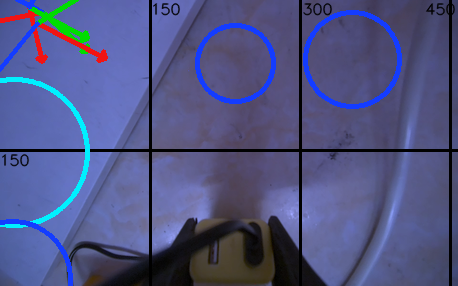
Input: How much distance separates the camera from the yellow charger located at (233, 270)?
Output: 0.070 metres
